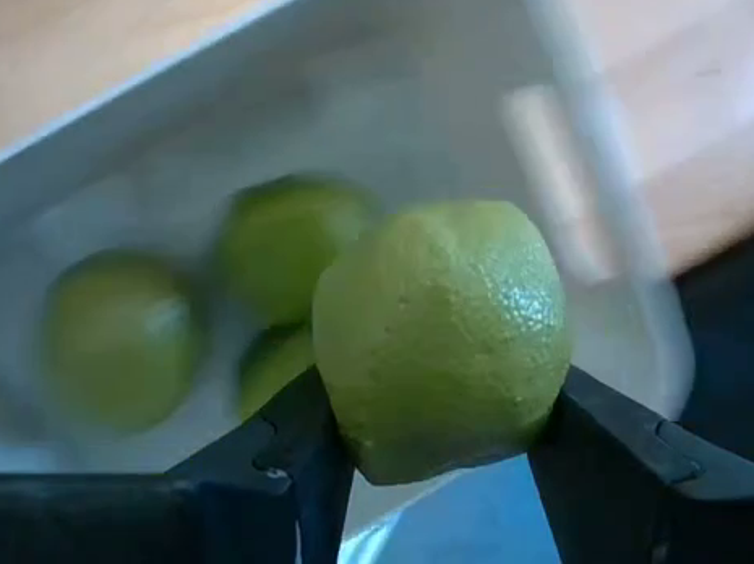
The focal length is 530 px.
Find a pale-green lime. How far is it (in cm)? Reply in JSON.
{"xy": [441, 334], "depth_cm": 7.3}
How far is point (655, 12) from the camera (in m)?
0.198
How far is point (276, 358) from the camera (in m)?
0.175
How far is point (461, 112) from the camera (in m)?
0.197
